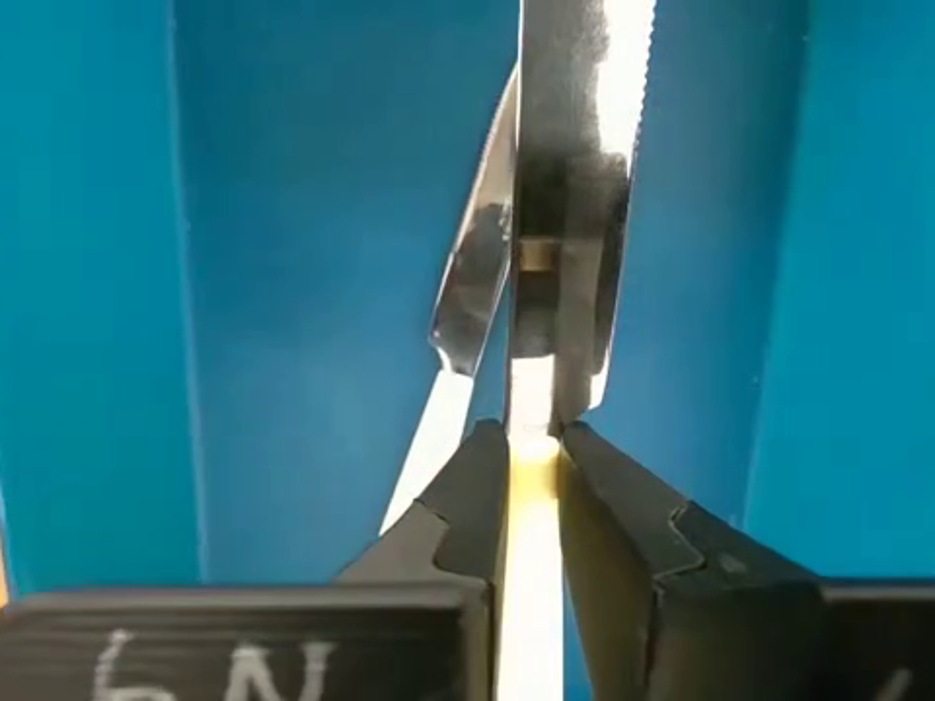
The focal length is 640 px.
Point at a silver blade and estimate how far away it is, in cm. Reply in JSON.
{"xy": [585, 36], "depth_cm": 7.7}
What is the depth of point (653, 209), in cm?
17.1
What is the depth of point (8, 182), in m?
0.11
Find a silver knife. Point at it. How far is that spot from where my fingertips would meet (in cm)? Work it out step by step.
Where the fingertips would meet: pixel (543, 454), depth ≈ 10.9 cm
Silver knife: pixel (476, 271), depth ≈ 17.4 cm
Forward = object depth − fingertip depth = 17.4 − 10.9 = 6.5 cm
Right of the fingertips ≈ -1.2 cm
Down from the fingertips ≈ -3.9 cm
Distance = √(forward² + right² + down²) = √(6.5² + (-1.2)² + (-3.9)²) = 7.7 cm
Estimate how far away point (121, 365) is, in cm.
14.9
